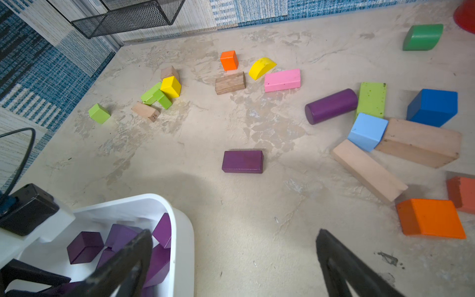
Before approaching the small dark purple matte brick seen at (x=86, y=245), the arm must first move 21.8 centimetres to the left and 14.1 centimetres down.
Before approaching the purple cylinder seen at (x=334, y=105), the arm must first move 13.4 centimetres to the right and 3.4 centimetres up.
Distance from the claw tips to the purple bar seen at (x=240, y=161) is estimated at 15.5 centimetres.
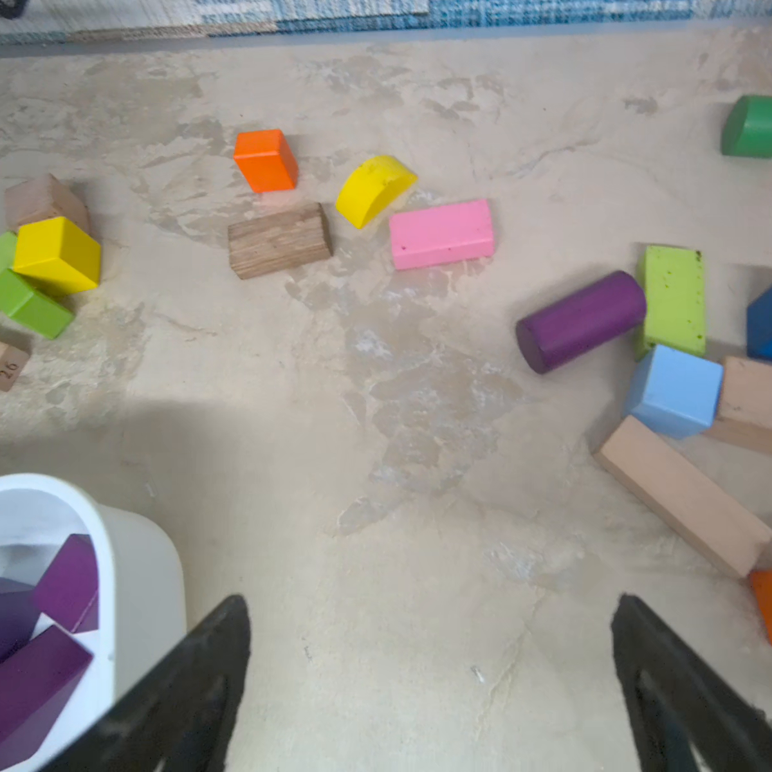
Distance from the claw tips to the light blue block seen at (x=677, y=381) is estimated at 16.1 centimetres.
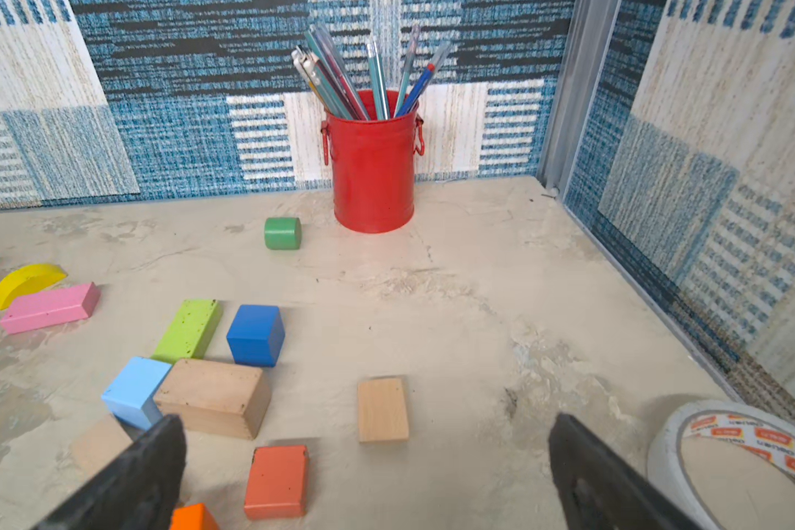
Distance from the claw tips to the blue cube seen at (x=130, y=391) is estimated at 19.8 centimetres.
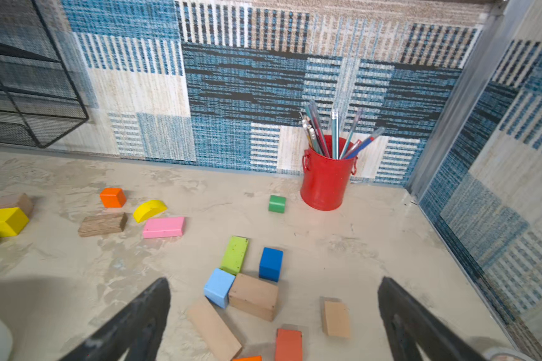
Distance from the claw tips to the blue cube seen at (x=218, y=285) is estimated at 20.5 centimetres.
